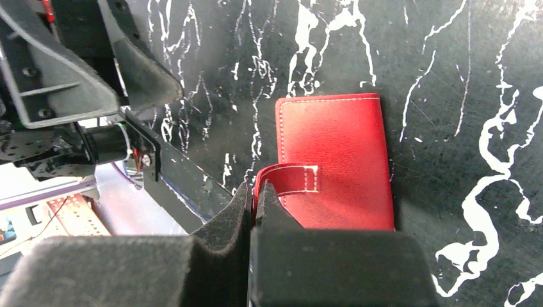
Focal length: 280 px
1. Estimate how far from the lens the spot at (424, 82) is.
0.156 m.
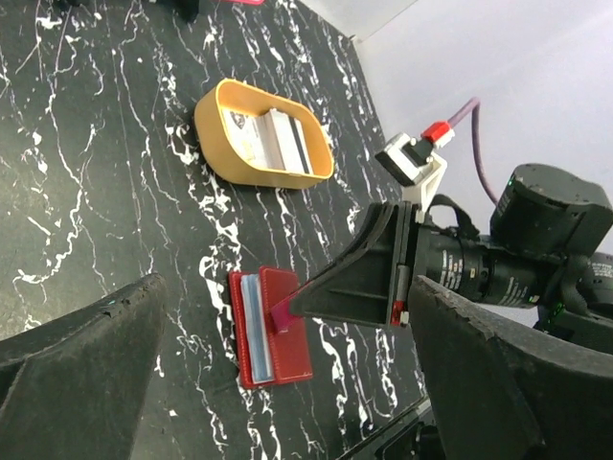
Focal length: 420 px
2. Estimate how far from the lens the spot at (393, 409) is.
0.527 m.
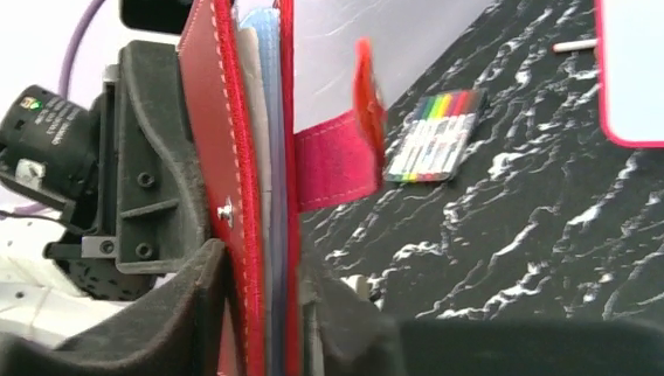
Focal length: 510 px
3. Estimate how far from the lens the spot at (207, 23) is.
0.129 m.
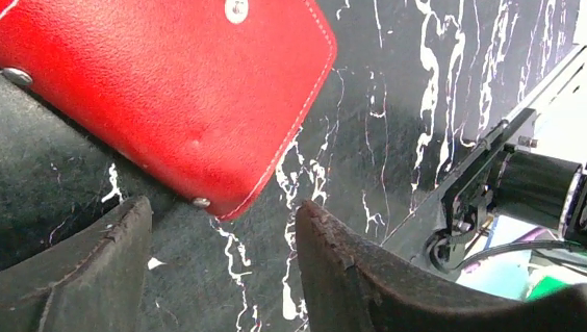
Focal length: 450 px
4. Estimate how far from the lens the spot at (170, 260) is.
0.163 m.
